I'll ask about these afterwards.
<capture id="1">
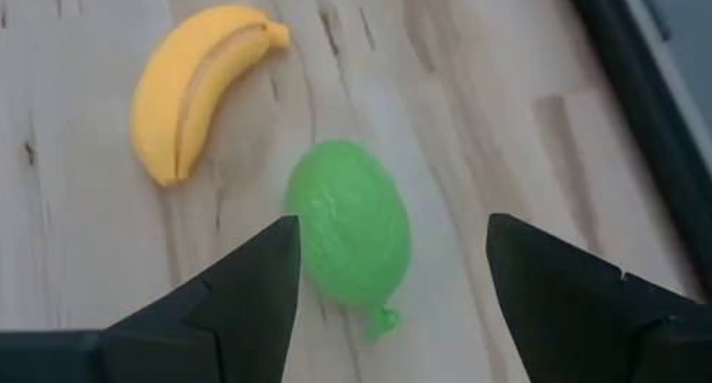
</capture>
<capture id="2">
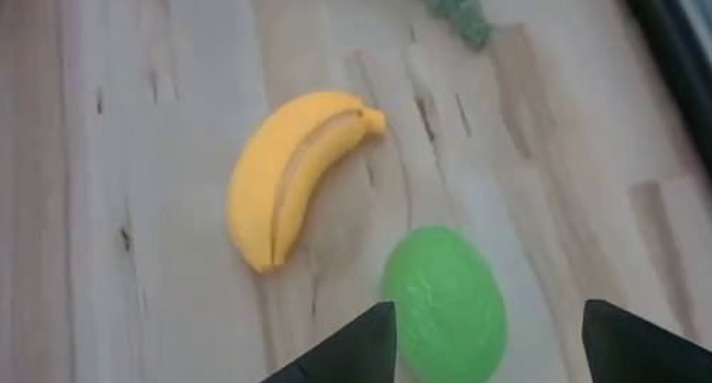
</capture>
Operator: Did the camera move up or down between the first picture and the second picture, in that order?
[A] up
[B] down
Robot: A
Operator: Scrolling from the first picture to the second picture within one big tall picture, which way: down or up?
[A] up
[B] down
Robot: A
